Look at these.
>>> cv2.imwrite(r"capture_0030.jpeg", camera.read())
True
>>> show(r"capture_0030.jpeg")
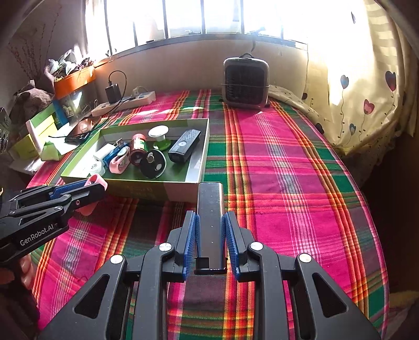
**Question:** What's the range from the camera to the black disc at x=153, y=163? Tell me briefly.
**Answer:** 8.5 in.

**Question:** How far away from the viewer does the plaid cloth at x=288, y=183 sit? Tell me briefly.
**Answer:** 7.9 in from the camera.

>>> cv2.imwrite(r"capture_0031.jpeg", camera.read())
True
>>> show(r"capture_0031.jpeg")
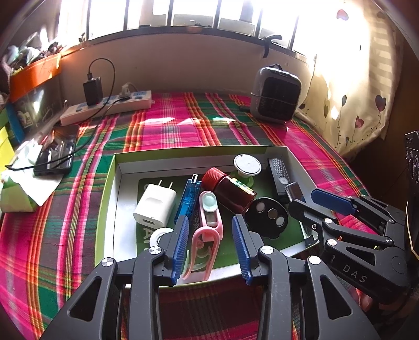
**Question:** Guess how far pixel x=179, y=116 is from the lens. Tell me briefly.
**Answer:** Close to 12.7 in.

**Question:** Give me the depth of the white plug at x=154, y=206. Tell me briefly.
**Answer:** The white plug at x=154, y=206 sits about 5.7 in away.

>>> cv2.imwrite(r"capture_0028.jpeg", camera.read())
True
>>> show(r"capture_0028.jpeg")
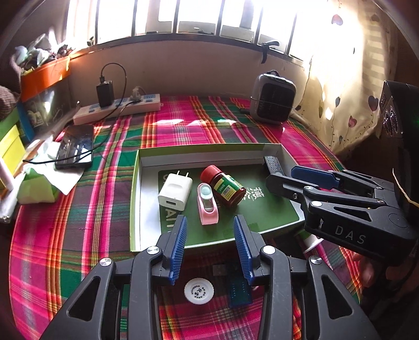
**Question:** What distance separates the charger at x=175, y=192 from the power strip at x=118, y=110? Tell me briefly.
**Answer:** Somewhere around 12.2 in.

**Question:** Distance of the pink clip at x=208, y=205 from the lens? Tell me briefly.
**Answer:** It's about 7.2 in away.

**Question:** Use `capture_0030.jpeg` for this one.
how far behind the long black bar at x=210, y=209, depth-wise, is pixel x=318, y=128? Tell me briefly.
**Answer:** 10.2 in behind.

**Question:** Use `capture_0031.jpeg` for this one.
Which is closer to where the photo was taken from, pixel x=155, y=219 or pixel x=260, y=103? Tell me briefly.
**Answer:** Pixel x=155, y=219.

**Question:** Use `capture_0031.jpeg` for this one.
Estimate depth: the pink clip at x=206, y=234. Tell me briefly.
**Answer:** Roughly 4.8 in.

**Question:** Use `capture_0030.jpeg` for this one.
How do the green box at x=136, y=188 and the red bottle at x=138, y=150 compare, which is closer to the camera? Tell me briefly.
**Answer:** That would be the green box.

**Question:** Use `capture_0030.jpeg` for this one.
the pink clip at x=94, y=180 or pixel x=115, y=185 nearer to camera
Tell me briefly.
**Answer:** That would be the pink clip at x=94, y=180.

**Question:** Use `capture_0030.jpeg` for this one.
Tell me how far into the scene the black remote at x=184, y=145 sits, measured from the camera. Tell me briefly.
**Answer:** Roughly 9.1 in.

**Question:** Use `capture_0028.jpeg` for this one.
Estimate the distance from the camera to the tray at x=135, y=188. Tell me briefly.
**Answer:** Estimated at 6.9 in.

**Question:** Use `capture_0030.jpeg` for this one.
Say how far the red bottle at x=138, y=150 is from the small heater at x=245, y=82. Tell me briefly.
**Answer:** Estimated: 11.4 in.

